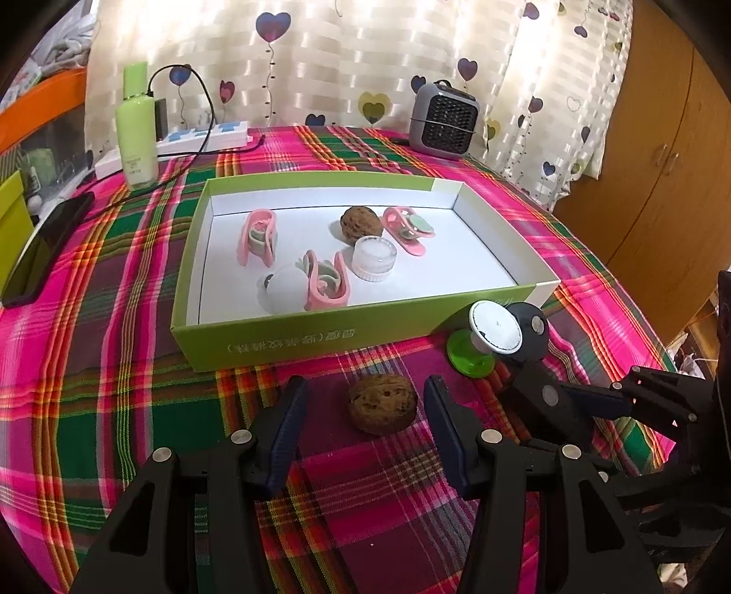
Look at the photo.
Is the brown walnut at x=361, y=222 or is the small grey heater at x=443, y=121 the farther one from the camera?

the small grey heater

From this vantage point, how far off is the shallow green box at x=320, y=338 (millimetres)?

about 127 mm

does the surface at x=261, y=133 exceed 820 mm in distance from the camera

no

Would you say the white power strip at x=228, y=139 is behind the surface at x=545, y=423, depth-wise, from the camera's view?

yes

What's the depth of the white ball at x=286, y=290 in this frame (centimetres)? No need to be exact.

about 14 cm

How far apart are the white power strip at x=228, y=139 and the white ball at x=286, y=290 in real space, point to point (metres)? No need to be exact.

about 0.32 m

